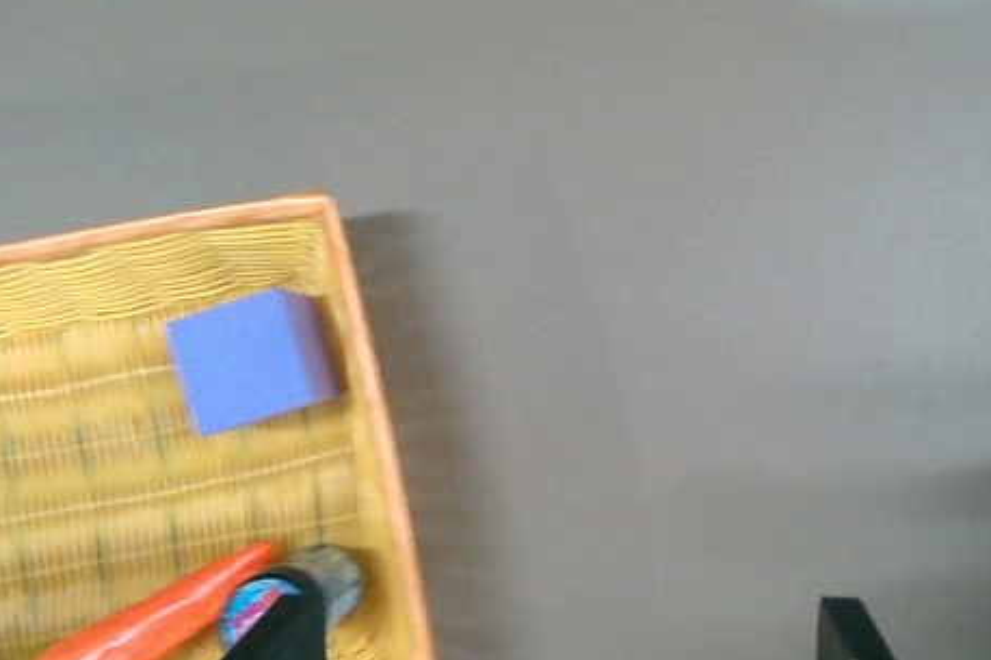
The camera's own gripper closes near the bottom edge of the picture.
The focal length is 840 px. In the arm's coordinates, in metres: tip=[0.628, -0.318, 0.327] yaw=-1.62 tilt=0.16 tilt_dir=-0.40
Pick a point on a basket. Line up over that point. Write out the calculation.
Basket: pixel (76, 492)
Where the gripper would land: (578, 470)
Offset right in the image ≈ -0.287 m
Offset up in the image ≈ -0.004 m
Image right, in the arm's axes = (cos(yaw), sin(yaw)) = (cos(-1.62), sin(-1.62)) = (-0.049, -0.999)
Image up, in the arm's axes = (-sin(yaw), cos(yaw)) = (0.999, -0.049)
Move = offset right × image right + offset up × image up = -0.287 × (-0.049, -0.999) + (-0.004) × (0.999, -0.049) = (0.010, 0.287) m
Target = tip + move = (0.628, -0.318) + (0.010, 0.287) = (0.638, -0.031) m
Distance to move = √(0.010² + 0.287²) = 0.287 m
Already lined up (within 0.02 m)? 0.287 ≥ 0.02, so no
